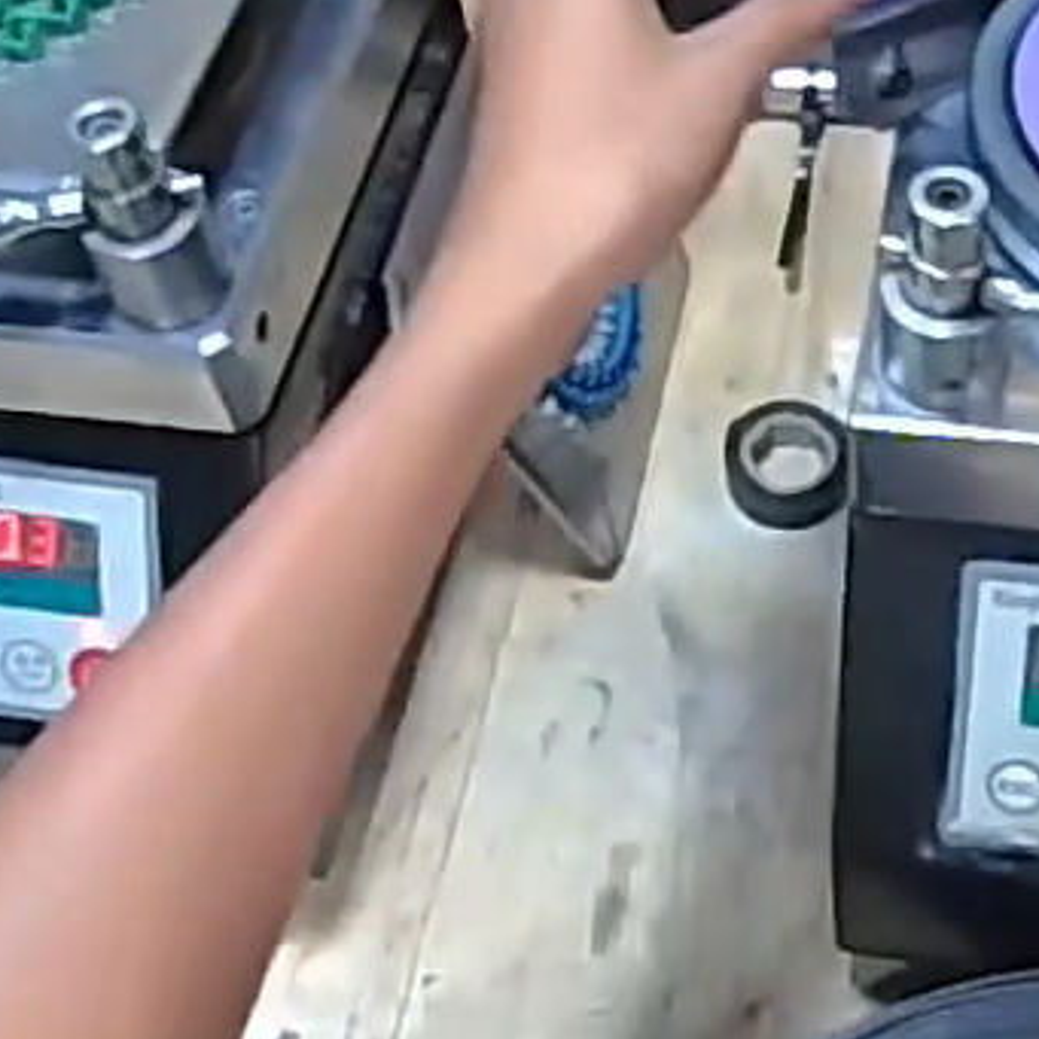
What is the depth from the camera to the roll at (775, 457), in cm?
74.6
